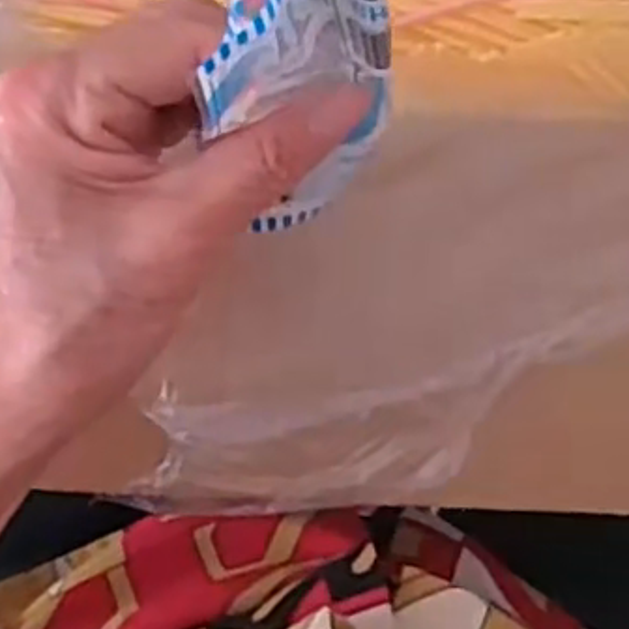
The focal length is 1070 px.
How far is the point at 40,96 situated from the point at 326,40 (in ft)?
0.220

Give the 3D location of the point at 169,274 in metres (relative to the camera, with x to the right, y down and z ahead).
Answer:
(-0.034, -0.009, 0.250)

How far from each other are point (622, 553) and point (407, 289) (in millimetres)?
236

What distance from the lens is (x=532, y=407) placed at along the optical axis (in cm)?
43.8

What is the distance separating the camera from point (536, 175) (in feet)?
1.165

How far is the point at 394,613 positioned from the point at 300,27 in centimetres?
18.6

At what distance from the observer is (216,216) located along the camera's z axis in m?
0.251

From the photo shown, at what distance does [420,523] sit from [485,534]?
4.6 centimetres

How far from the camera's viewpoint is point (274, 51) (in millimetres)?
221

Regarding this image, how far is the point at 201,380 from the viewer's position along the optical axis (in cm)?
34.0

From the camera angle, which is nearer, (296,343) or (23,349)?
(23,349)

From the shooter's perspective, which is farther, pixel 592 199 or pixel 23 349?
pixel 592 199

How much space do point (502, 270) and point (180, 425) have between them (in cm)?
11.2

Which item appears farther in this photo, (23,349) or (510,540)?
(510,540)

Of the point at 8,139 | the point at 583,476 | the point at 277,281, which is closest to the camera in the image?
the point at 8,139

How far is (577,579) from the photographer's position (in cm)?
51.0

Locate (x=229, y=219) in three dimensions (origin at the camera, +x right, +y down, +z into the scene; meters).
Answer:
(-0.020, -0.022, 0.252)

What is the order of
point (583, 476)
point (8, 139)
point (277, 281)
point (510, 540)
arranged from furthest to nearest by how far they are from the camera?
point (510, 540), point (583, 476), point (277, 281), point (8, 139)

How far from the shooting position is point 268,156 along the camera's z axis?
0.253 meters

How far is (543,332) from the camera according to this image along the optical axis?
0.340 m

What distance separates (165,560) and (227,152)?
23.2 cm

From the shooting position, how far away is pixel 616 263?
1.136ft

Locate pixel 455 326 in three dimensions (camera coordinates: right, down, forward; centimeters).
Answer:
(4.3, 0.3, 33.7)
